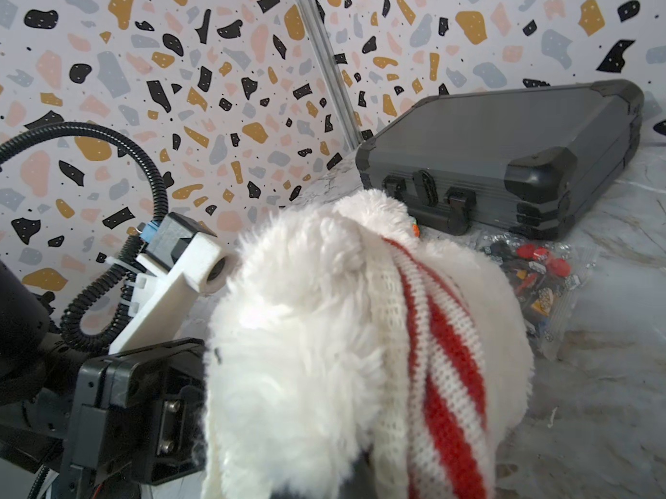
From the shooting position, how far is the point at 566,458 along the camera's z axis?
0.798 feet

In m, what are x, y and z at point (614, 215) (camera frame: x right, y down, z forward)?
(0.325, -0.037, 0.387)

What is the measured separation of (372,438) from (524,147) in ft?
1.314

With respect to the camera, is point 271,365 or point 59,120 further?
point 59,120

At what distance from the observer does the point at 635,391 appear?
25.7cm

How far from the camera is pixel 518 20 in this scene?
1.665 ft

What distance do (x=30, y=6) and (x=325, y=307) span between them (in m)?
0.759

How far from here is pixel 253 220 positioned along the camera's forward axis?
0.806 m

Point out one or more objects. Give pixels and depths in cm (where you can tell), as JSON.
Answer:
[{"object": "sweater", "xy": [442, 385]}, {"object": "closed grey case", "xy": [507, 150], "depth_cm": 38.5}]

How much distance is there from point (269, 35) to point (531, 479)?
0.844m

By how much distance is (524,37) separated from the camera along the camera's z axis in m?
0.516

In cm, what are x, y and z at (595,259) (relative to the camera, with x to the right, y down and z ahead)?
(27.4, 1.0, 34.9)

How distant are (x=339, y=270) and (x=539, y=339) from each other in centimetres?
29.0

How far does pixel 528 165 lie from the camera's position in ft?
1.146

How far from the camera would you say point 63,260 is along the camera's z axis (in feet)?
1.957

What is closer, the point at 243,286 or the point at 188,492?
the point at 243,286

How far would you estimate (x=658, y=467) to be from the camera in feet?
0.733

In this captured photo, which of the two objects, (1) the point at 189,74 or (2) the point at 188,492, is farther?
(1) the point at 189,74
